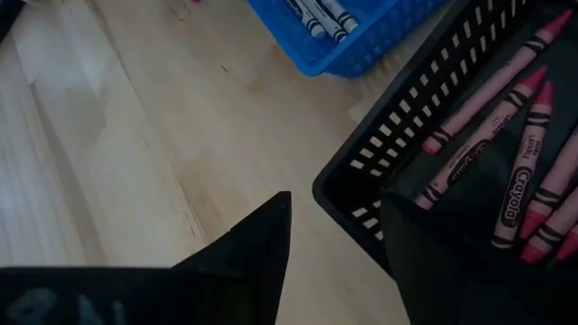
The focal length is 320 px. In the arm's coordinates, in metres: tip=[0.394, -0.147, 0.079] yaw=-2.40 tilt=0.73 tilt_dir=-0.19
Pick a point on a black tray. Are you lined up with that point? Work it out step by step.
Black tray: at (409, 177)
Where the gripper would land, going straight down: (371, 210)
Gap right in the picture ≈ 0.010 m
Gap up in the picture ≈ 0.019 m
Picture right, in the arm's axes = (cos(yaw), sin(yaw)) = (cos(-2.40), sin(-2.40)) = (-0.737, -0.675)
Picture up, in the arm's axes = (-sin(yaw), cos(yaw)) = (0.675, -0.737)
Move = gap right × picture right + gap up × picture up = 0.010 × (-0.737, -0.675) + 0.019 × (0.675, -0.737) = (0.005, -0.021) m
Target = tip + move = (0.394, -0.147) + (0.005, -0.021) = (0.399, -0.168) m
Length of the move = √(0.005² + (-0.021)²) = 0.022 m
Lined up (within 0.02 m)? 0.022 ≥ 0.02, so no
